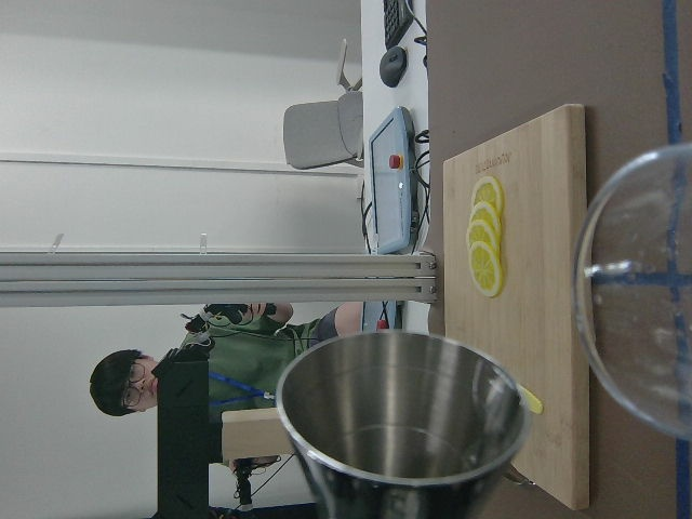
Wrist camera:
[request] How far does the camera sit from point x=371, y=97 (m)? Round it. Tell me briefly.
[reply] Somewhere near 1.34 m.
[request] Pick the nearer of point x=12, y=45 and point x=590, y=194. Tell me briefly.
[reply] Should be point x=590, y=194.
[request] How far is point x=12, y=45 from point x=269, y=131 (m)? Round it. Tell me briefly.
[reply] roughly 1.27 m
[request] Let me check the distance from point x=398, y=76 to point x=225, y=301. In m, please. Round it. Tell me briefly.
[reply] About 0.73 m apart.
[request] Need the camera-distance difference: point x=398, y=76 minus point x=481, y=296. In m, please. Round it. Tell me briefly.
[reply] It's 0.57 m deeper.
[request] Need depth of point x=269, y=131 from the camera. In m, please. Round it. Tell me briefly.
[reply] It's 2.65 m away.
